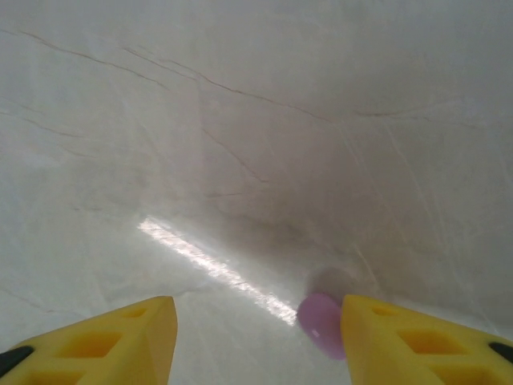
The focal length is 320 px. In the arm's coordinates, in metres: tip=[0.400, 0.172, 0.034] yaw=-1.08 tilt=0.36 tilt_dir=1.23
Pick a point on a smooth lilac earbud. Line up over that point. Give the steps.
Smooth lilac earbud: pixel (321, 322)
Spot straight below the gripper: (271, 281)
Gap right in the image ≈ 0.018 m
Gap up in the image ≈ -0.011 m
Image right, in the arm's axes = (cos(yaw), sin(yaw)) = (cos(-1.08), sin(-1.08)) = (0.471, -0.882)
Image up, in the arm's axes = (-sin(yaw), cos(yaw)) = (0.882, 0.471)
Move = gap right × image right + gap up × image up = 0.018 × (0.471, -0.882) + (-0.011) × (0.882, 0.471) = (-0.001, -0.021) m
Goal = tip + move = (0.400, 0.172) + (-0.001, -0.021) = (0.399, 0.151) m
Length of the move = √((-0.001)² + (-0.021)²) = 0.021 m
Already lined up (within 0.02 m)? 0.021 ≥ 0.02, so no
